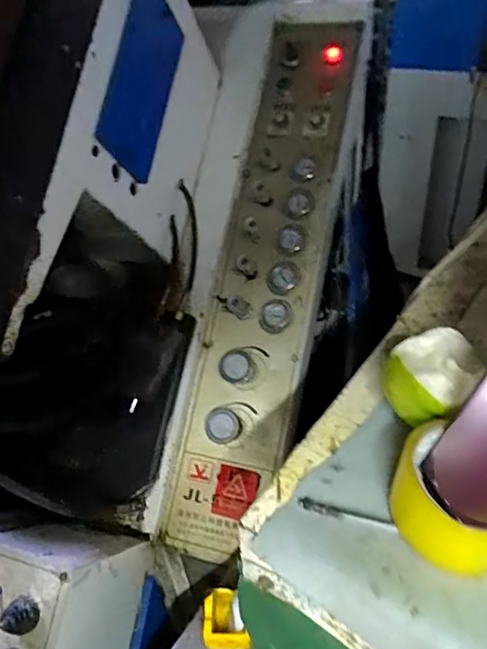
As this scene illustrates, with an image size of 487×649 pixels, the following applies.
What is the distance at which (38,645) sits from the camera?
0.58 metres

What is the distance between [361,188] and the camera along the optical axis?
46.62 inches

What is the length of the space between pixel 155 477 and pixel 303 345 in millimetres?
332

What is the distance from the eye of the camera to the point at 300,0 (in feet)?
3.75

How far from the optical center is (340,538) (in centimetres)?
35.4

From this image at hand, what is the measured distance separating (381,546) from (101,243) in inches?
24.71

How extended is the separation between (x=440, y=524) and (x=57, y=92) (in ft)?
1.92

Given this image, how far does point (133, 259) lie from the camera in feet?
3.03

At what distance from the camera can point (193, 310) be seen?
0.88 metres

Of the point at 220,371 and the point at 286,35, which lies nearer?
the point at 220,371

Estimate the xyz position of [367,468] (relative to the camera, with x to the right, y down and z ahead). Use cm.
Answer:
(10.1, 11.7, 39.9)

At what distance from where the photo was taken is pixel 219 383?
0.85 metres

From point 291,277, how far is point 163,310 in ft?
0.74

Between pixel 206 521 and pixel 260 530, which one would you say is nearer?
pixel 260 530

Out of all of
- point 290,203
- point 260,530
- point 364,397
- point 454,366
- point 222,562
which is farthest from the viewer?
point 290,203

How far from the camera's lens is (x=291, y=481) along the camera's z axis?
399 millimetres

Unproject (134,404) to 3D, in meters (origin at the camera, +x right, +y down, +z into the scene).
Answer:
(-0.177, 0.131, 0.814)

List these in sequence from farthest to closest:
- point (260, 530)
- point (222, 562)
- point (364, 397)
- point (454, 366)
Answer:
point (222, 562) → point (364, 397) → point (454, 366) → point (260, 530)

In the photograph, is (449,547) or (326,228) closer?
(449,547)

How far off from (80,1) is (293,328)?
524 mm

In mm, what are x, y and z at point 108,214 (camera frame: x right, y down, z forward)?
(-192, -157, 727)

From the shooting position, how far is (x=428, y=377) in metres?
0.40

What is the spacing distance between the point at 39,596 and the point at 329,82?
94.0 cm
